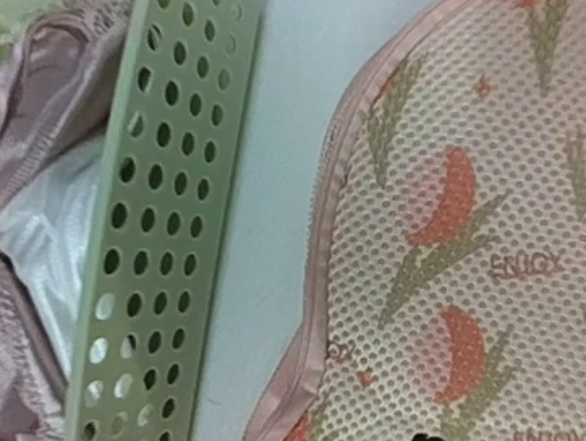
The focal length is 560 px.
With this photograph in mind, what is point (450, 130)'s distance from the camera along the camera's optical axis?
156 mm

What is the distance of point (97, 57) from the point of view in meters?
0.18

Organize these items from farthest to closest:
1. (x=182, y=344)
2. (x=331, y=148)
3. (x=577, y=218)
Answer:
(x=182, y=344) → (x=331, y=148) → (x=577, y=218)

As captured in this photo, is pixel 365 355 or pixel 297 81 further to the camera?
pixel 297 81

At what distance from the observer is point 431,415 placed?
15.8 cm

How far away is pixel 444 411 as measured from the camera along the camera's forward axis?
0.16m

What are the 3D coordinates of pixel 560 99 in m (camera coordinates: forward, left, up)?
(0.145, -0.077, 0.034)

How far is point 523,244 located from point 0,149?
0.17 m

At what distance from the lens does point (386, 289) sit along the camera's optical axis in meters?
0.16

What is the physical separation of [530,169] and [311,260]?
7.1cm

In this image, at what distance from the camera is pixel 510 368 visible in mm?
151

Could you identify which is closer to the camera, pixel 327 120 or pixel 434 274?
pixel 434 274

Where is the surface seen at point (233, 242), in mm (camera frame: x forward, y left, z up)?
(232, 25, -9)

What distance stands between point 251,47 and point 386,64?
8.4 centimetres

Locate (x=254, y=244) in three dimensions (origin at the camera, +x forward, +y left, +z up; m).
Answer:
(0.228, 0.016, -0.010)

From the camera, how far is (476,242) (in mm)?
155

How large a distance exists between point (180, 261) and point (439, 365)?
10.2 centimetres

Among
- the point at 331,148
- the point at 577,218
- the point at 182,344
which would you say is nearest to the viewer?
the point at 577,218

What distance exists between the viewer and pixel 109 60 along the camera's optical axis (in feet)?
0.60

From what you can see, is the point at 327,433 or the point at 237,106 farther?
the point at 237,106

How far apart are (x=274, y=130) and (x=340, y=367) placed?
10.6cm

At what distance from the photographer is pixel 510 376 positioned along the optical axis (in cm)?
15.1

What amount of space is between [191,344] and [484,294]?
0.397 ft
